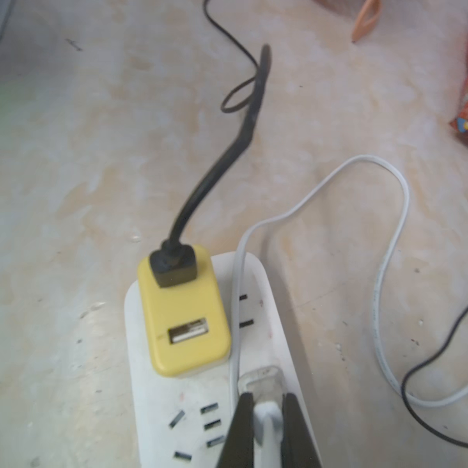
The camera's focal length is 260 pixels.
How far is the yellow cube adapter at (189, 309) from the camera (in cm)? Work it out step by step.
Actual size ≈ 2.8 cm
Endpoints: (145, 321), (221, 302)
Size in pixels = √((221 − 145)² + (321 − 302)²) = 78 px
Distance = focal length × actual size / size in pixels = 260 × 2.8 / 78 = 9.3 cm
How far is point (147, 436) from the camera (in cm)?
11.2
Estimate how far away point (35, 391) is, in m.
0.13
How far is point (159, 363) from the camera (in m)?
0.09
